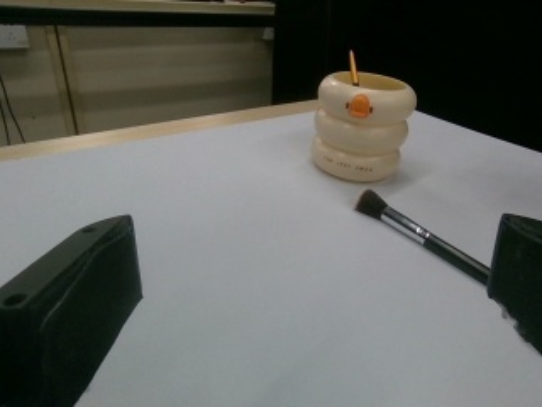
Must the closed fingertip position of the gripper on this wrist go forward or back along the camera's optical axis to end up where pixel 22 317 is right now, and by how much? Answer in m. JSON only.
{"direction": "back", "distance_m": 0.058}

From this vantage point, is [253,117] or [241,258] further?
[253,117]

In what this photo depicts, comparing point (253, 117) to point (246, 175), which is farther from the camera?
point (253, 117)

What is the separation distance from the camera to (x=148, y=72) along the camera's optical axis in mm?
1529

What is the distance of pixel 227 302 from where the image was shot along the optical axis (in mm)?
236

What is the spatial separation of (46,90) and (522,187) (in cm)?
145.9

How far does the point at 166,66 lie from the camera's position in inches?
61.72

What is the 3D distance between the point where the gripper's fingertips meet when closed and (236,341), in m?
0.126

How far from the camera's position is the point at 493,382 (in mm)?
202

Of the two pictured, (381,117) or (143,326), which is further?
(381,117)

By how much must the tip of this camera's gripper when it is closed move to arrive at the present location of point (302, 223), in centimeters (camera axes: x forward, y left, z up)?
(20.8, -1.6, -0.9)

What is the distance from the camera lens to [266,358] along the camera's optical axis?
0.203m

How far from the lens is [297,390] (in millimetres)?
189

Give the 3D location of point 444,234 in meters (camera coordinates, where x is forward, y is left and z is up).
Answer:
(0.325, -0.155, -0.028)

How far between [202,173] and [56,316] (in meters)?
0.329

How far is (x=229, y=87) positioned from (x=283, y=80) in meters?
0.384

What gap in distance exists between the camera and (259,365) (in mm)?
200

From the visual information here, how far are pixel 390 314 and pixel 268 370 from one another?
9.1 centimetres

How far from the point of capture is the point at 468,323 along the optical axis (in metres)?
0.238

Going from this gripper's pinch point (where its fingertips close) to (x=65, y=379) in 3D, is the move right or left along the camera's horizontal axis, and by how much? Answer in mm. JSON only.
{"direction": "left", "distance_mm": 47}

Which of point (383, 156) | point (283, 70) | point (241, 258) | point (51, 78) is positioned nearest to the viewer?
point (241, 258)

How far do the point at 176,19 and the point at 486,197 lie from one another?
3.462 feet

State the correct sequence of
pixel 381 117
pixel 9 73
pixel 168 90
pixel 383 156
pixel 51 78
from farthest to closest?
pixel 168 90 → pixel 51 78 → pixel 9 73 → pixel 383 156 → pixel 381 117

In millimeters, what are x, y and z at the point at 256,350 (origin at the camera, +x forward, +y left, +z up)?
(208, 8, -83)

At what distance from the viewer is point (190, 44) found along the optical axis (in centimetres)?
159.5

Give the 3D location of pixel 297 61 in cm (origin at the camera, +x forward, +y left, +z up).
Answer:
(148.9, -10.7, 57.4)

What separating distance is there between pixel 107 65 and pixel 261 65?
766 mm
